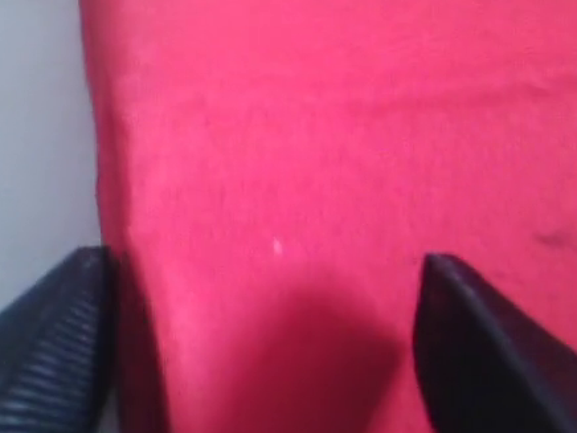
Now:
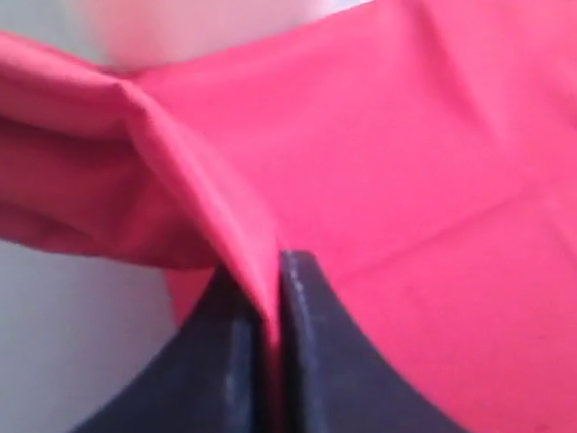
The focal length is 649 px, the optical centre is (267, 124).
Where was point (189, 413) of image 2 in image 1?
on the gripper
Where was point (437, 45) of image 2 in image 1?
out of view
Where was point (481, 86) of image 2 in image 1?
out of view
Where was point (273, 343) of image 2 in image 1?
on the gripper
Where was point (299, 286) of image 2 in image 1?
on the gripper
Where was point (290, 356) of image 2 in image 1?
on the gripper
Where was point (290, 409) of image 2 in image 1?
on the gripper
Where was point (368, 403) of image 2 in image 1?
on the gripper
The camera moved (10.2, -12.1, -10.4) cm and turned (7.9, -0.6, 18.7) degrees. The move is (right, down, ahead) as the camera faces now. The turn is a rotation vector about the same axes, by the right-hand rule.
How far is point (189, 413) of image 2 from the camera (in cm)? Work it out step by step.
In image 1: it moves with the camera, so can't triangulate
Depth by eye ≈ 6.7 cm
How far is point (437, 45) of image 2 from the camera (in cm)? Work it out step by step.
In image 1: out of view, so can't triangulate
Depth by eye ≈ 36.7 cm
